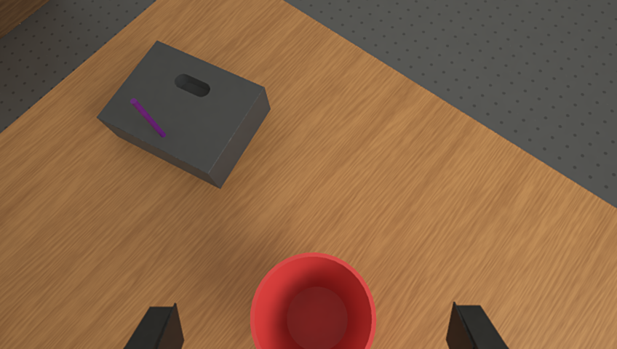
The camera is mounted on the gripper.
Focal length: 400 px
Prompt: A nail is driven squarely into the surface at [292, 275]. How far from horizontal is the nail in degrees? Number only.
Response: 8

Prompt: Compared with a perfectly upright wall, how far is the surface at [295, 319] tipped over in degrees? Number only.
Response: 90

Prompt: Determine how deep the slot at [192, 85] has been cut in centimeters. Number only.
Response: 1.6

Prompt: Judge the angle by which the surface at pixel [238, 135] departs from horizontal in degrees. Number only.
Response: 89

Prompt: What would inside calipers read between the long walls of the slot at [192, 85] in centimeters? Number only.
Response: 1.7

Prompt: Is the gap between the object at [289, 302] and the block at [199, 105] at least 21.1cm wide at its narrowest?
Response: nope

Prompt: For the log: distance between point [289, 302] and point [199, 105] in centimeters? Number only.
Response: 20.8

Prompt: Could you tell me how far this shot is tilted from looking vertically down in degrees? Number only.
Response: 21

